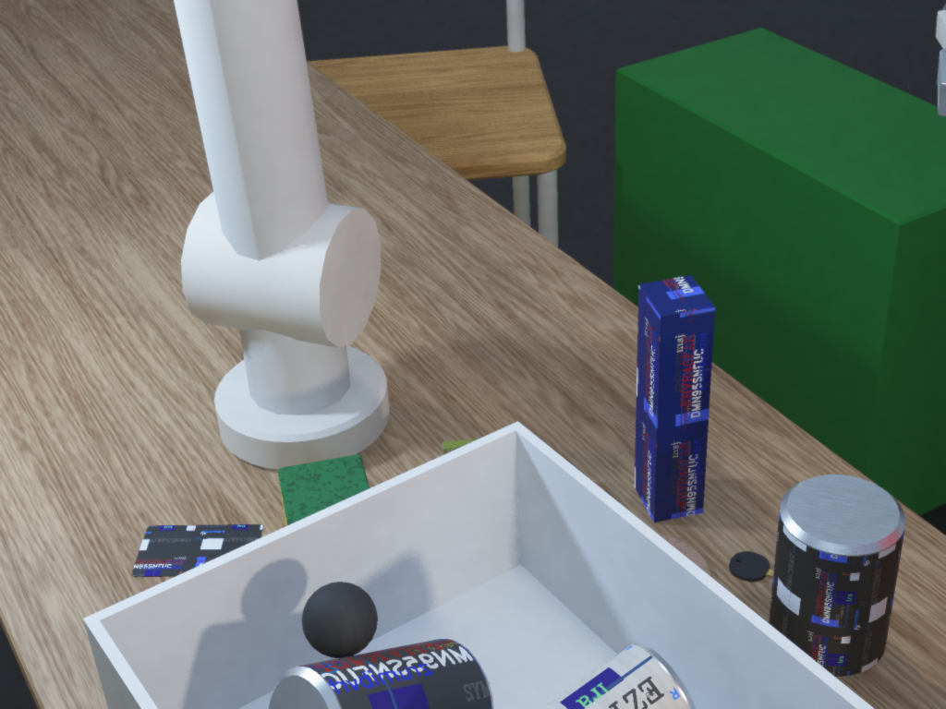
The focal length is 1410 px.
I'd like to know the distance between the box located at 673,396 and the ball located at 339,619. about 0.297 meters
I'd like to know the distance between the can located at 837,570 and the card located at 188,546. about 0.458 meters
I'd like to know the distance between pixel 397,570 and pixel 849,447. about 1.112 meters
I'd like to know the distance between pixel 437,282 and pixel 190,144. about 0.429 meters
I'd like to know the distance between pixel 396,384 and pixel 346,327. about 0.139 meters
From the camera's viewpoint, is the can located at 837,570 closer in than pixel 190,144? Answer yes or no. yes
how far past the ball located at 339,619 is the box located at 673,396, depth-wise about 0.174 meters
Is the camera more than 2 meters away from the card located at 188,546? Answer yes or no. no
